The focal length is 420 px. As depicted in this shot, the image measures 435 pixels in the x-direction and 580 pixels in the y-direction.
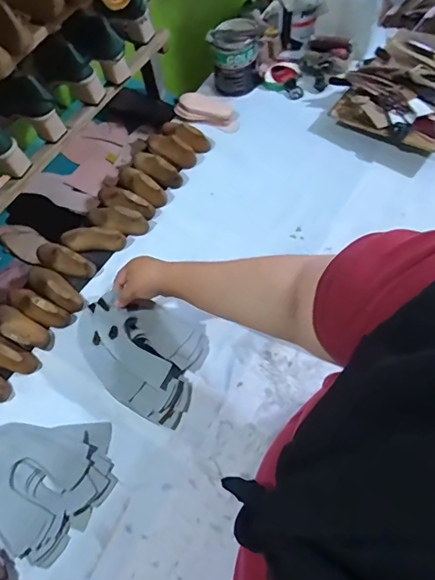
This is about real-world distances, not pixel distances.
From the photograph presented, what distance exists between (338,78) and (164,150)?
443mm

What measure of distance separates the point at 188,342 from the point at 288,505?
45.3 cm

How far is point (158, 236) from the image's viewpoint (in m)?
0.909

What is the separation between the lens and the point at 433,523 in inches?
8.63

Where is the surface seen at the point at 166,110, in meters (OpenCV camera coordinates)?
(-0.138, -0.489, 1.142)

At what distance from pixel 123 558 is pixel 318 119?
3.058 ft

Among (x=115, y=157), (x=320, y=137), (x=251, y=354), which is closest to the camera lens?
(x=251, y=354)

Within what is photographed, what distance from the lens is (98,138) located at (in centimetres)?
123.1

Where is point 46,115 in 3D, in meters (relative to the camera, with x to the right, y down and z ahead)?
(-0.346, -0.355, 0.850)

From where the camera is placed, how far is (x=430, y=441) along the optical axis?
0.759 feet

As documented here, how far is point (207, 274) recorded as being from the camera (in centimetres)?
58.6

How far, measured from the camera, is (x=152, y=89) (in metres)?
1.247

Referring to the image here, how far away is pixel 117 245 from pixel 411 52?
0.814 metres

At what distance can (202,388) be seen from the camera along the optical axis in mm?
736

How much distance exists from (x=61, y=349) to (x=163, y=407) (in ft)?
0.810

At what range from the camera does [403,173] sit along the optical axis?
0.919 meters

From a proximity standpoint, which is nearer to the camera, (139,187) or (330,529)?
(330,529)

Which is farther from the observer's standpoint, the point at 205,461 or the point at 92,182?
the point at 92,182

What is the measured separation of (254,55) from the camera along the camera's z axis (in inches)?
39.69

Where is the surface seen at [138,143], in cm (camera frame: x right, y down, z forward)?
(-22.6, -42.0, 120.1)

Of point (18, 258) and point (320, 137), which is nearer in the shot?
point (320, 137)

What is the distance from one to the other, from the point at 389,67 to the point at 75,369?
920mm

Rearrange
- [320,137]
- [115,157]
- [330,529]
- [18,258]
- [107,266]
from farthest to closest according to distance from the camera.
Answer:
1. [115,157]
2. [18,258]
3. [320,137]
4. [107,266]
5. [330,529]
